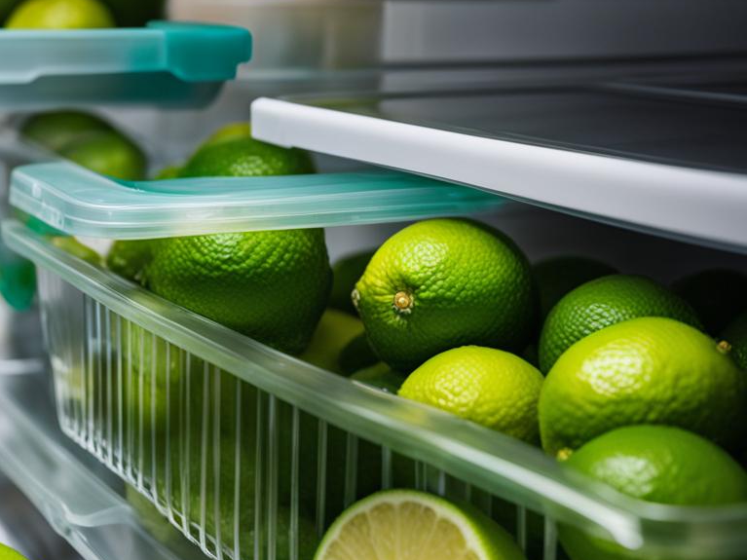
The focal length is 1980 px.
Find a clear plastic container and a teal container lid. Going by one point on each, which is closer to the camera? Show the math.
Clear plastic container: pixel (37, 65), depth ≈ 77.1 cm
Teal container lid: pixel (229, 201), depth ≈ 62.7 cm
Compare the depths: 62.7 < 77.1
Closer: teal container lid
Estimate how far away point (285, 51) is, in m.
0.843
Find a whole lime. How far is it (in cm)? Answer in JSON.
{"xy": [445, 291], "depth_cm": 60.8}
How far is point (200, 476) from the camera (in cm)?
63.0
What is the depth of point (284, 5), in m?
0.836
